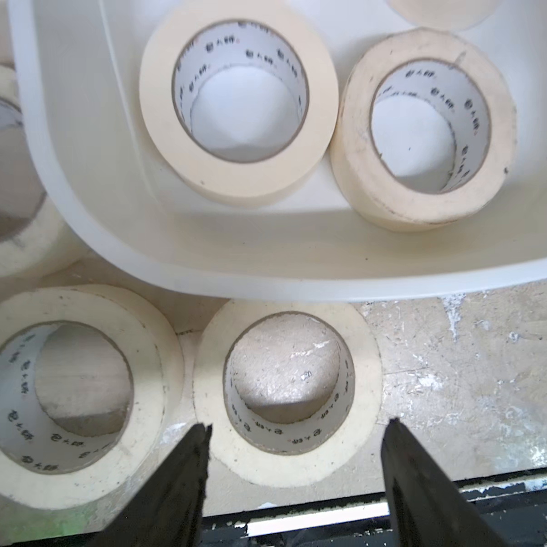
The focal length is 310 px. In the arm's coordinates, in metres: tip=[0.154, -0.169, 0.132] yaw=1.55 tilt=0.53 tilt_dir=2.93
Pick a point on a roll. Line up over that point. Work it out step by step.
Roll: pixel (210, 393)
Where the gripper would land: (283, 352)
Gap right in the picture ~ -0.045 m
Gap up in the picture ~ -0.014 m
Picture right, in the arm's axes = (cos(yaw), sin(yaw)) = (cos(1.55), sin(1.55)) = (0.021, 1.000)
Picture up, in the arm's axes = (-sin(yaw), cos(yaw)) = (-1.000, 0.021)
Move = gap right * picture right + gap up * picture up = -0.045 * (0.021, 1.000) + (-0.014) * (-1.000, 0.021) = (0.013, -0.045) m
Target = tip + move = (0.154, -0.169) + (0.013, -0.045) = (0.167, -0.214) m
Distance to move = sqrt(0.013**2 + (-0.045)**2) = 0.047 m
Lined up to begin with (within 0.02 m)? 0.047 >= 0.02, so no
